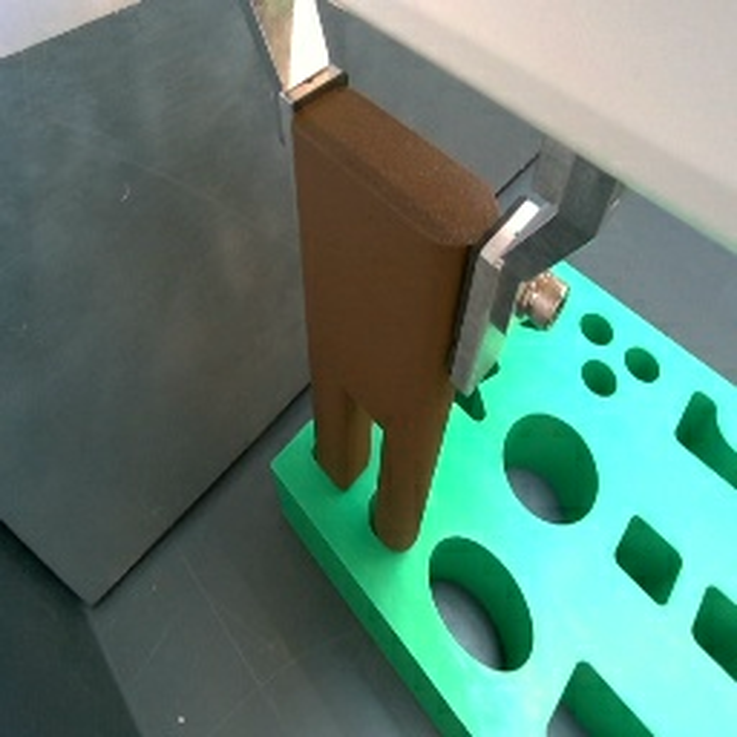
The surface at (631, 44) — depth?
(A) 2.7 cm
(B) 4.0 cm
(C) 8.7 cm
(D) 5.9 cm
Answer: D
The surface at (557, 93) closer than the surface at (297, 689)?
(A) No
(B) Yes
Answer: B
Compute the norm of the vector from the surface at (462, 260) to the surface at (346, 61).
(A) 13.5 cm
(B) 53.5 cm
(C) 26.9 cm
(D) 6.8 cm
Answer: C
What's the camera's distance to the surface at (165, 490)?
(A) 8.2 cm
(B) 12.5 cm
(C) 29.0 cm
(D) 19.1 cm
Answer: C
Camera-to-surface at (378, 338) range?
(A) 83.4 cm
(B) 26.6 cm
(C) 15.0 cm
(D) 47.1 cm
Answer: C
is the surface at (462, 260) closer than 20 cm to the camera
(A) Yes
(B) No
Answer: A
